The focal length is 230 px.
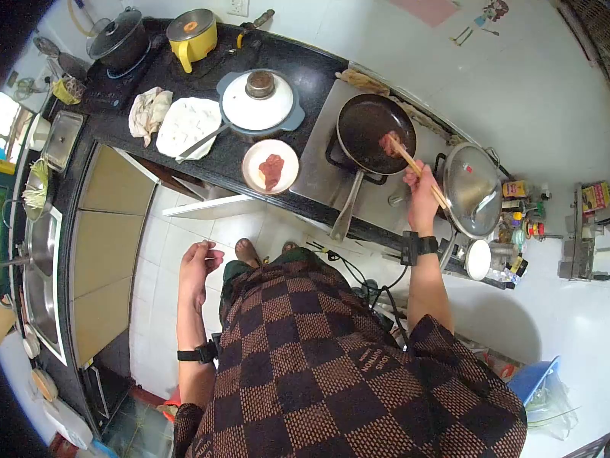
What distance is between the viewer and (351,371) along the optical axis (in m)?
0.227

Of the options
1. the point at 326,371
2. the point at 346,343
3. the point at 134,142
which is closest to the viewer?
the point at 326,371

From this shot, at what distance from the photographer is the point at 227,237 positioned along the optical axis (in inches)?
53.64

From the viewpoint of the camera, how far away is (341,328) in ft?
1.031

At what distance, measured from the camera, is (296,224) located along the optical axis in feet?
4.642

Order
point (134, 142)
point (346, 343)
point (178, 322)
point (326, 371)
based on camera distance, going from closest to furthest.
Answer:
point (326, 371), point (346, 343), point (178, 322), point (134, 142)

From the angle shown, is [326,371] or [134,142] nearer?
[326,371]

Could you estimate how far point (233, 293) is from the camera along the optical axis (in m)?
0.524

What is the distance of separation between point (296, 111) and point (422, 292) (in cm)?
54.4

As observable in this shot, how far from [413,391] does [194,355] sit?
0.383 m

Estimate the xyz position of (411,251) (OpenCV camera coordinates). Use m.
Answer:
(0.210, 0.044, 0.430)

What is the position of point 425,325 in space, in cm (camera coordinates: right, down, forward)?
(19.9, 16.5, 33.1)

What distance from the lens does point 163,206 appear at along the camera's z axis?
1.290 m

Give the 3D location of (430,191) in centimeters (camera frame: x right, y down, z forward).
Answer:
(26.9, -8.3, 44.9)

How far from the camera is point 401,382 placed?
0.636ft

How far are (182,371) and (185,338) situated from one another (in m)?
0.069

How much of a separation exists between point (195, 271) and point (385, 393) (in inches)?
15.18

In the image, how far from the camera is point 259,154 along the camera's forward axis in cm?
63.1

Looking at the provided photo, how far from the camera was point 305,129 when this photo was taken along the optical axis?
0.681m

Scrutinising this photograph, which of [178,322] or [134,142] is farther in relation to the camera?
[134,142]

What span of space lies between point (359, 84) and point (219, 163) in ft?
1.753

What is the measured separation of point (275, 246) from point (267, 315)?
1127 millimetres

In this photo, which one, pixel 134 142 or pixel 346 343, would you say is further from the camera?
pixel 134 142
